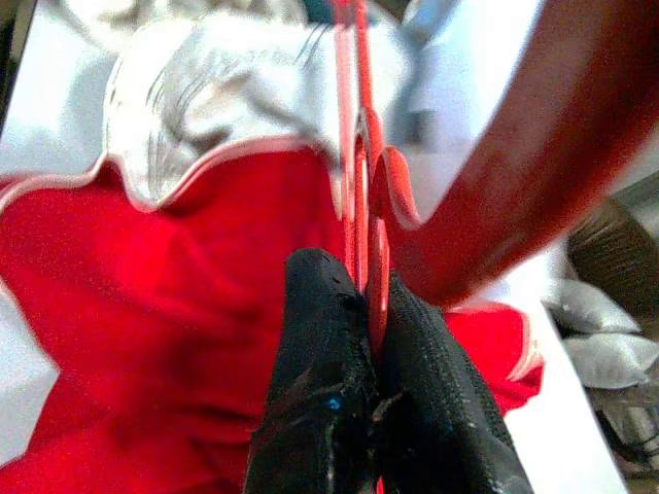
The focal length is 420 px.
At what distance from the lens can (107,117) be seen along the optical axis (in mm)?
233

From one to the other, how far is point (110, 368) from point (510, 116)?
13.4cm

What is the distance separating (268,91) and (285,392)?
0.697 feet

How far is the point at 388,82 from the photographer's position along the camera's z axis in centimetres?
25.8

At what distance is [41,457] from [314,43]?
0.23 meters

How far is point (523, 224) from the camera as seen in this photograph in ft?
0.21

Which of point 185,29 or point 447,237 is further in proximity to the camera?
point 185,29

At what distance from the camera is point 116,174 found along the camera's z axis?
0.603ft

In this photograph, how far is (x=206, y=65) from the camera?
0.781ft

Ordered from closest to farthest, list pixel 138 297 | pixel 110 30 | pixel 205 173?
pixel 138 297 < pixel 205 173 < pixel 110 30

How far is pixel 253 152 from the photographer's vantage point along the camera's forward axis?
217 mm

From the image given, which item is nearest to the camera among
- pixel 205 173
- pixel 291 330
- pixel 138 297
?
pixel 291 330

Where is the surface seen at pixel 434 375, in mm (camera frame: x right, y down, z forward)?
(15, 19, 60)

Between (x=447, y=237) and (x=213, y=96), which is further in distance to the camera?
(x=213, y=96)

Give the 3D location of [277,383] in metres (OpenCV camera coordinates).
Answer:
(-0.008, 0.020, 0.060)

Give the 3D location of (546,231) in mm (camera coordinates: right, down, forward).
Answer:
(32, -2, 63)

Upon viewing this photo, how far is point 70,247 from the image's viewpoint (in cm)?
14.2

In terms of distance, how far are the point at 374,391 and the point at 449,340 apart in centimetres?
1.5

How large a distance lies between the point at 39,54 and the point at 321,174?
0.18 m

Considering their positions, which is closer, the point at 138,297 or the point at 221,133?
the point at 138,297

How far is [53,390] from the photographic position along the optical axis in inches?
6.19

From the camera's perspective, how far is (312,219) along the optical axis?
21.8 centimetres

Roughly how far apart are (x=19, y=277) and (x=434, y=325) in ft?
0.47
